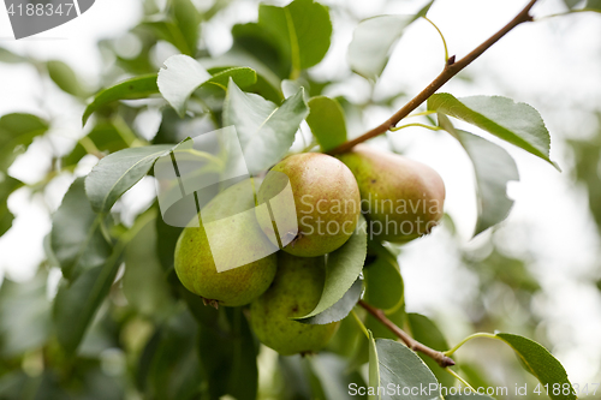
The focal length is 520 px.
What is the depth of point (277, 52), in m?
0.423
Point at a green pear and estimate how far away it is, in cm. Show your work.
Position in the image: (226, 250)
Edges: (220, 304), (233, 185)
Size in the image = √((233 − 220)² + (304 − 185)²) = 120 px
Physical size ≈ 7.0 cm
Depth = focal length × physical size / size in the image = 520 × 7.0 / 120 = 30.3 cm
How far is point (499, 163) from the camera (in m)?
0.359
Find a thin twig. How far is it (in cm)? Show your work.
Position in the image: (408, 338)
Edges: (358, 303), (450, 365)
Size in the image = √((450 − 358)² + (365 − 303)²) = 111 px
Physical size ≈ 7.2 cm
Depth = focal length × physical size / size in the image = 520 × 7.2 / 111 = 33.7 cm
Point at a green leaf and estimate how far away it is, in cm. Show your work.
Position in the image: (499, 119)
Edges: (432, 95), (549, 138)
Size in the image = √((549 − 432)² + (138 − 95)²) = 125 px
Physical size ≈ 7.2 cm
Depth = focal length × physical size / size in the image = 520 × 7.2 / 125 = 30.0 cm
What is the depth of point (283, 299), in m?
0.326
